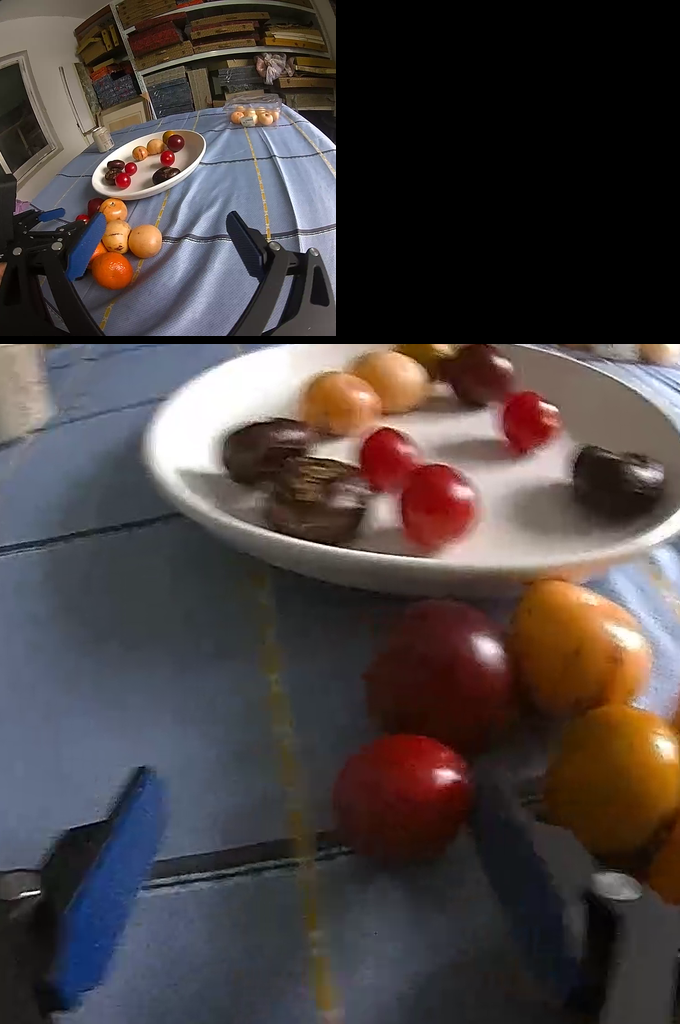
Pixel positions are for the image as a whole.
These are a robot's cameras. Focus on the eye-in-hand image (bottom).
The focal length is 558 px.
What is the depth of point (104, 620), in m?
0.199
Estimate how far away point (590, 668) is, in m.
0.129
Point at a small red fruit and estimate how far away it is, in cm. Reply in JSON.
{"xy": [403, 797], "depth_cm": 11.0}
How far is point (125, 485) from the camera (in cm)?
27.1
